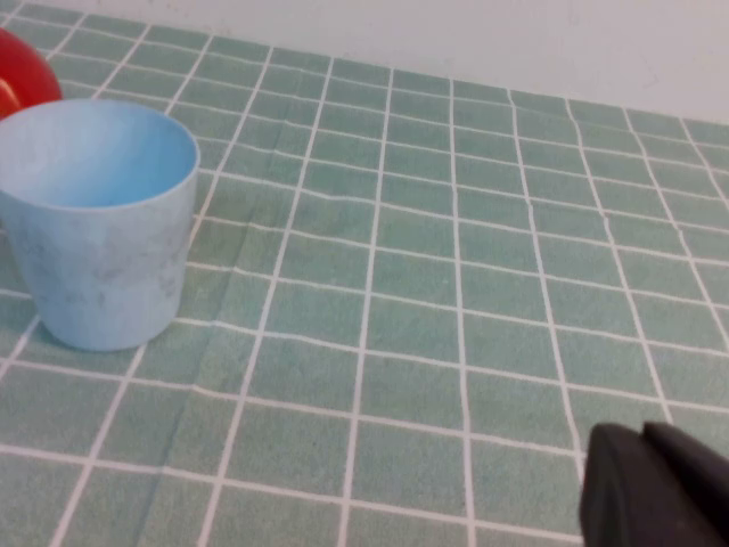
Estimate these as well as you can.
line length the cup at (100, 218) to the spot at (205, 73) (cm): 29.4
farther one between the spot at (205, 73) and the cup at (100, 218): spot at (205, 73)
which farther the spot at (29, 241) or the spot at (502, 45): spot at (502, 45)
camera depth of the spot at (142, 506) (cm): 24.6
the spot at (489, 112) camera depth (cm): 52.9
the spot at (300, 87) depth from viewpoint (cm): 51.2
